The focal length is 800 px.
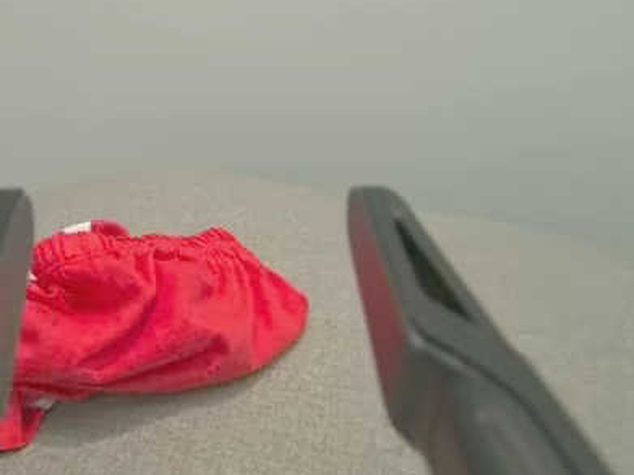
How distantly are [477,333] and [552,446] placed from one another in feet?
0.047

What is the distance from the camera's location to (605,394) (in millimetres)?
376

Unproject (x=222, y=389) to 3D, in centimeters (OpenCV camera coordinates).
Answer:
(-4.1, 6.6, 35.1)

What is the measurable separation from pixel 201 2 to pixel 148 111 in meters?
0.140

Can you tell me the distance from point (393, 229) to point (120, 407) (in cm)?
26.6

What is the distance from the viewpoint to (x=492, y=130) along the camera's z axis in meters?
0.808

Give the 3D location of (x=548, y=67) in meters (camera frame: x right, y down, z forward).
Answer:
(0.217, -0.162, 0.771)

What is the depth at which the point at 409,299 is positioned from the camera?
8.7 centimetres

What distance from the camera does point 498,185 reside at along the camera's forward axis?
0.832 meters

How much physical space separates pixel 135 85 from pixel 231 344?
580 millimetres

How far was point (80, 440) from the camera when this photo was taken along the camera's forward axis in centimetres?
31.9

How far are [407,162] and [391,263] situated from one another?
0.754 meters

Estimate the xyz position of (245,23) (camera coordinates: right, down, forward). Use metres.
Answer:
(-0.072, -0.219, 0.797)

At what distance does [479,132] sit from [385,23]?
0.470ft

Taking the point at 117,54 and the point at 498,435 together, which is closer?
the point at 498,435

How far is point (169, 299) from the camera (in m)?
0.330

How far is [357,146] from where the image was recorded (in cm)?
83.9

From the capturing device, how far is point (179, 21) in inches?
31.82

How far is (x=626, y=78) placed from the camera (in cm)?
76.5
